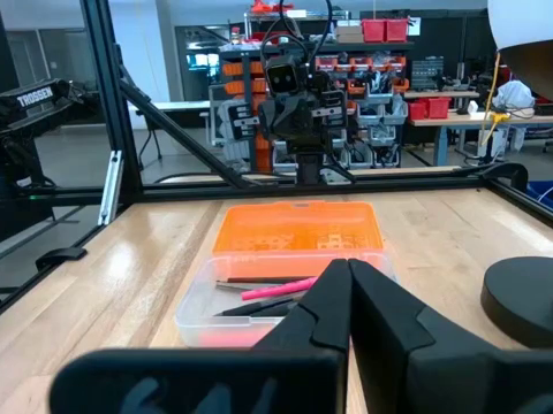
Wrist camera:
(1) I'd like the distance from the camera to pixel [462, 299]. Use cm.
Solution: 37.8 centimetres
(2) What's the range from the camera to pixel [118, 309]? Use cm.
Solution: 41.5 centimetres
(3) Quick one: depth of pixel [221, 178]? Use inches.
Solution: 32.0 inches
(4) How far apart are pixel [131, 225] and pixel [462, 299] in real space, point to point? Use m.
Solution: 0.513 metres
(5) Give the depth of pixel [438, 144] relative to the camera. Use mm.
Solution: 2423 millimetres
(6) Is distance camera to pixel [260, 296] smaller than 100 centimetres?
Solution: Yes
